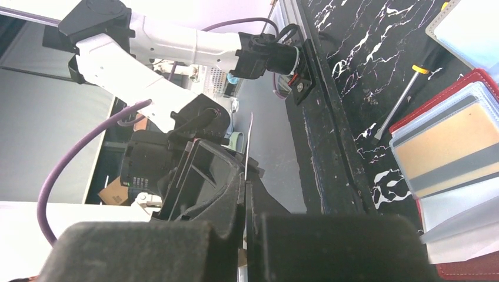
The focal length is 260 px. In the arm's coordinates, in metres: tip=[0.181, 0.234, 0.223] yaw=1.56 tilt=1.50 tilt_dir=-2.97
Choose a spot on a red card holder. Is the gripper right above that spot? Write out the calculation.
Red card holder: at (479, 268)
Where the gripper would land: (459, 202)
Offset right in the picture ≈ -0.006 m (as if seen from straight overhead; perspective puts the point's pixel right of the landing spot)
Offset up in the picture ≈ -0.049 m
Picture right, in the arm's axes = (cos(yaw), sin(yaw)) = (cos(1.56), sin(1.56)) = (0.011, 1.000)
Picture up, in the arm's axes = (-sin(yaw), cos(yaw)) = (-1.000, 0.011)
Move = offset right × picture right + offset up × picture up = -0.006 × (0.011, 1.000) + (-0.049) × (-1.000, 0.011) = (0.049, -0.007) m
Goal = tip + move = (0.181, 0.234) + (0.049, -0.007) = (0.230, 0.227) m
Length of the move = √(0.049² + (-0.007)²) = 0.049 m
Lined up (within 0.02 m)? 0.049 ≥ 0.02, so no
